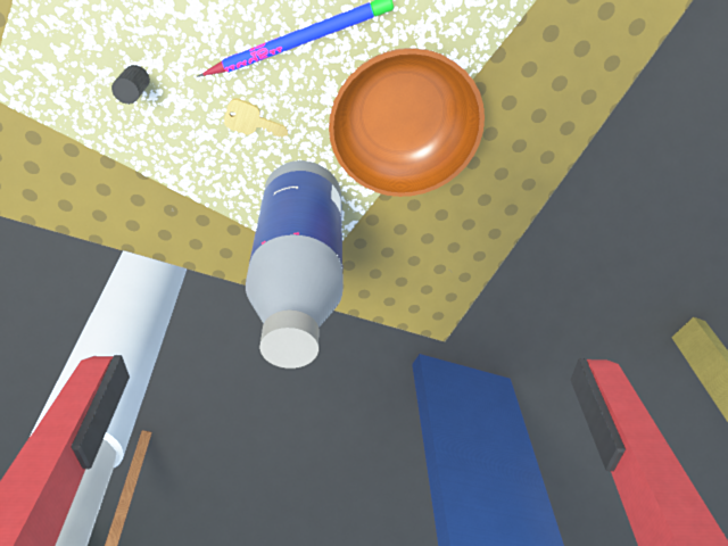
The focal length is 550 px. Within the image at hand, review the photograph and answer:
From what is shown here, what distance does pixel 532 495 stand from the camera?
1488 millimetres

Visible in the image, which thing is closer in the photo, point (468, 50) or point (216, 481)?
point (468, 50)

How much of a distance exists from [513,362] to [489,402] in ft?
0.559

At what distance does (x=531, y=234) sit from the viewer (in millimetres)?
1470

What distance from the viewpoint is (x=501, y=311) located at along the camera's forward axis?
164.2 centimetres

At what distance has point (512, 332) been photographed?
1702 mm

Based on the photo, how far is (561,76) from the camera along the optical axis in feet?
1.170

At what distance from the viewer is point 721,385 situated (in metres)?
1.537

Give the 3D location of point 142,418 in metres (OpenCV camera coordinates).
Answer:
(-0.762, 0.499, 1.890)

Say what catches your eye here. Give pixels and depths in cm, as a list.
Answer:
- cap (131, 84): 32.3 cm
- key (250, 120): 36.2 cm
- pen (300, 36): 32.6 cm
- bottle (296, 261): 30.0 cm
- bowl (406, 122): 36.7 cm

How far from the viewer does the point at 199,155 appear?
38.0 cm

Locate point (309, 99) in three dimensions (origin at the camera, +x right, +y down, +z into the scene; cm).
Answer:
(-3.5, -11.3, 35.8)

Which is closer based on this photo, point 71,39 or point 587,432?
point 71,39

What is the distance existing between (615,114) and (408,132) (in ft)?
3.556

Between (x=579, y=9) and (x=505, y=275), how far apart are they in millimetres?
1266

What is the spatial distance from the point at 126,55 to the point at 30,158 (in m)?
0.108

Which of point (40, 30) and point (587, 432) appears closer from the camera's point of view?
point (40, 30)

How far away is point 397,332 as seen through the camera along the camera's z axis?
1.681 m
